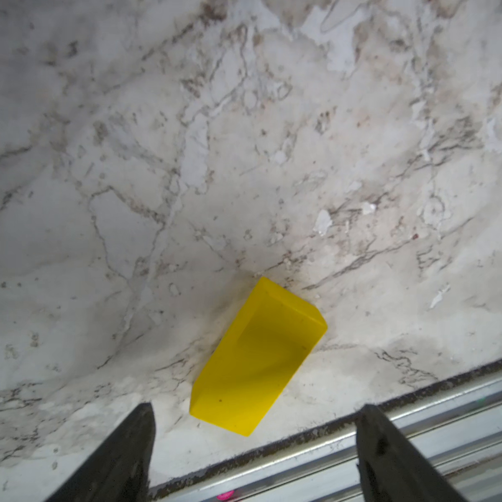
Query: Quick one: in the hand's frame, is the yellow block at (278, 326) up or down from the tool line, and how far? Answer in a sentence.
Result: The up/down move of the end effector in its own frame that lines it up with the yellow block at (278, 326) is 21 millimetres up.
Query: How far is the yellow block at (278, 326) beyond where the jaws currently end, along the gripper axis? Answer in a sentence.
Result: The remaining forward travel before the fingers are even with the yellow block at (278, 326) is 17 millimetres.
